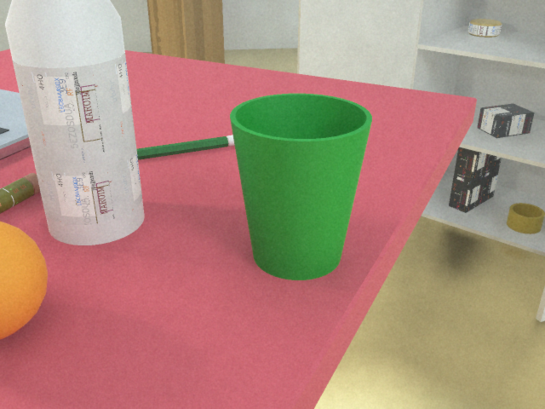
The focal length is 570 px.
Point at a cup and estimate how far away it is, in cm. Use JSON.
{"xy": [299, 178], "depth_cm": 28.8}
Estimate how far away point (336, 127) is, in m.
0.338
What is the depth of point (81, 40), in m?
0.305
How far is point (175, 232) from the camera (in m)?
0.376
